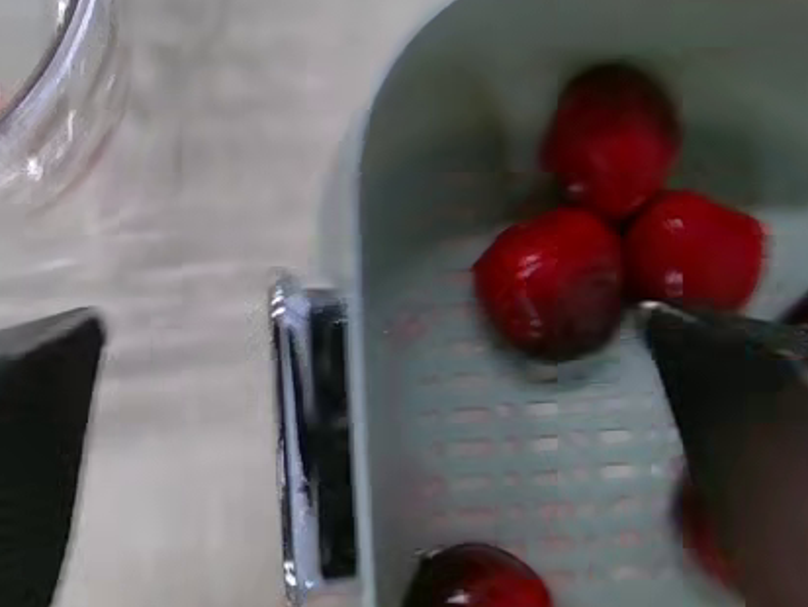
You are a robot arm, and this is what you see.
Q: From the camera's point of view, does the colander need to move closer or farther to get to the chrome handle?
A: closer
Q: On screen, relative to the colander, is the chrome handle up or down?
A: up
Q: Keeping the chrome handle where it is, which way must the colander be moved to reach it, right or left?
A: left
